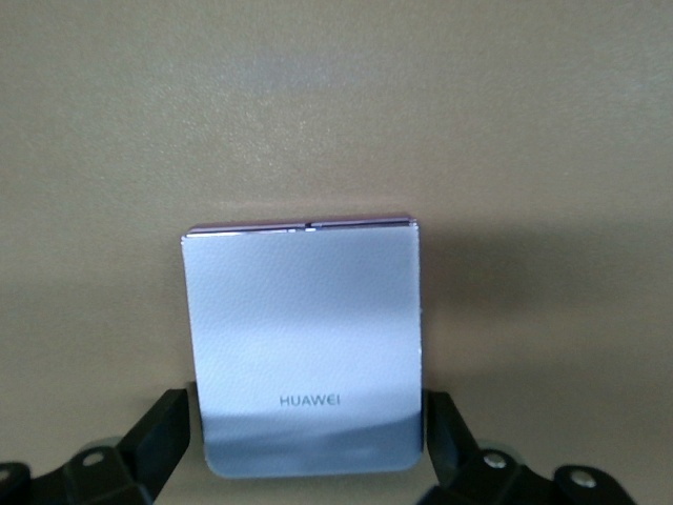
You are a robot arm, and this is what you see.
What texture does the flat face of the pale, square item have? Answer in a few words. Fine, pebbled, leather-like
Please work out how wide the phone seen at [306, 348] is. roughly 7.3 centimeters
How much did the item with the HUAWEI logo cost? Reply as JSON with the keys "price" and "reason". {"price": null, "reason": "The photo doesn't show what it cost, so I can't tell."}
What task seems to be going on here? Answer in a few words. Gripping a folded phone
